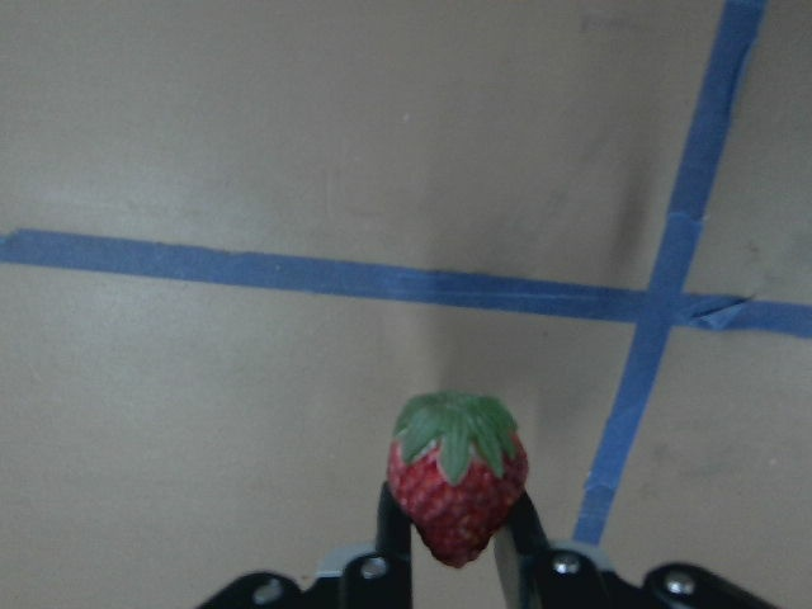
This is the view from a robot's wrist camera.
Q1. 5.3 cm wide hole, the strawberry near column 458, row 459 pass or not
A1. yes

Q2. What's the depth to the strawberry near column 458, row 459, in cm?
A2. 12.6 cm

